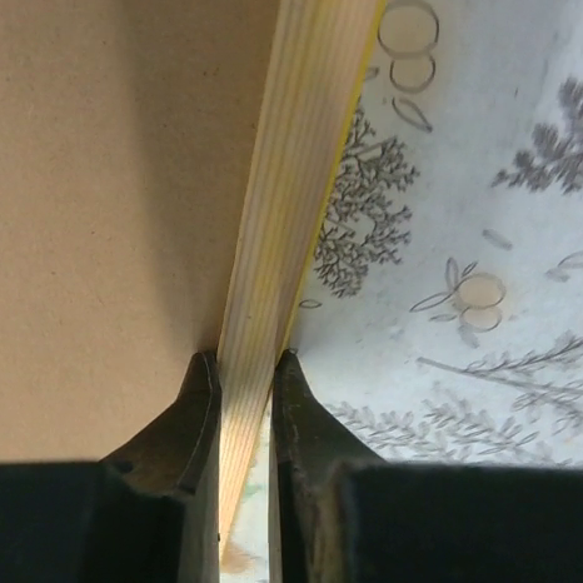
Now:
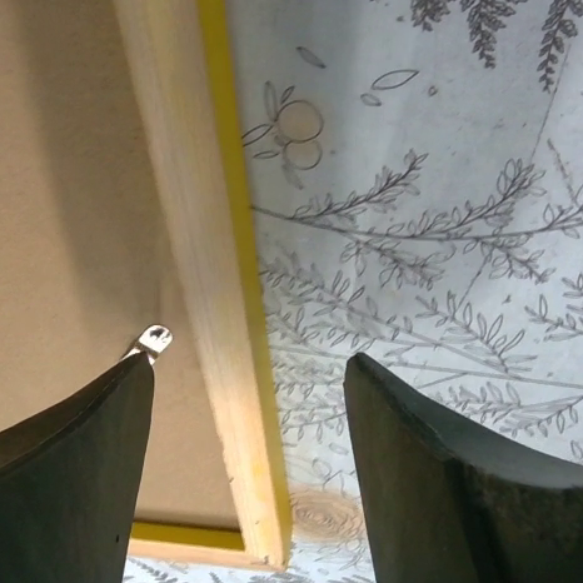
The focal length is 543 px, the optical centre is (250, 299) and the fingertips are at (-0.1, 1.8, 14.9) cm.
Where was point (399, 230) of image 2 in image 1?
[580, 386]
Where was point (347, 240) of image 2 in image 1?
[520, 392]
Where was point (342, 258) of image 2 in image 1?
[514, 407]
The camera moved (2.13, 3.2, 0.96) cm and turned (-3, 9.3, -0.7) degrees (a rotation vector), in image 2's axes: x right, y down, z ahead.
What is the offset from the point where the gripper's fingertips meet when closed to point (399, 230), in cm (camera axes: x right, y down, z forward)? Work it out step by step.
Same point in image 1: (580, 386)
Lens distortion: small
Corrected for the turn = (580, 386) rotated by (3, -9.3, 0.7) degrees = (467, 355)
Shift in y = 355 - 230 = 125 px
Pixels from centre = 355 - 299 = 56 px
Depth = (focal length · move down - pixels from centre · move ahead) / shift = (543 · 3.2 - 56 · 0.96) / 125 = (1737.6 - 53.76) / 125 = 1683.84 / 125 = 13.5 cm
Right of the camera = (x - centre x) · depth / focal length = (399 - 250) · 13.5 / 543 = 3.7 cm
Down from the camera = (y - centre y) · depth / focal length = (230 - 299) · 13.5 / 543 = -1.7 cm
Offset = (right, down, depth) - fingertips = (3.7, -1.7, 13.5) - (-0.1, 1.8, 14.9) = (3.8, -3.5, -1.4) cm
Between the fingers? no
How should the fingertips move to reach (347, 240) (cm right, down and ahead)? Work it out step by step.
Same point in image 1: (520, 392)
Lens distortion: small
Corrected for the turn = (520, 392) rotated by (3, -9.3, 0.7) degrees = (415, 361)
Shift in y = 361 - 240 = 121 px
Pixels from centre = 361 - 299 = 62 px
Depth = (focal length · move down - pixels from centre · move ahead) / shift = (543 · 3.2 - 62 · 0.96) / 121 = (1737.6 - 59.52) / 121 = 1678.08 / 121 = 13.9 cm
Right of the camera = (x - centre x) · depth / focal length = (347 - 250) · 13.9 / 543 = 2.5 cm
Down from the camera = (y - centre y) · depth / focal length = (240 - 299) · 13.9 / 543 = -1.5 cm
Offset = (right, down, depth) - fingertips = (2.5, -1.5, 13.9) - (-0.1, 1.8, 14.9) = (2.6, -3.3, -1.0) cm
Between the fingers? no
